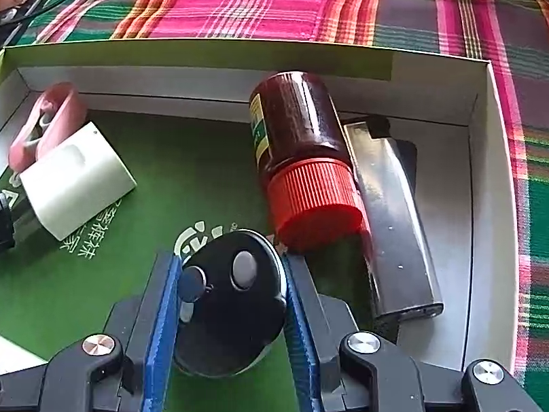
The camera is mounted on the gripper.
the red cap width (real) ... 26 mm
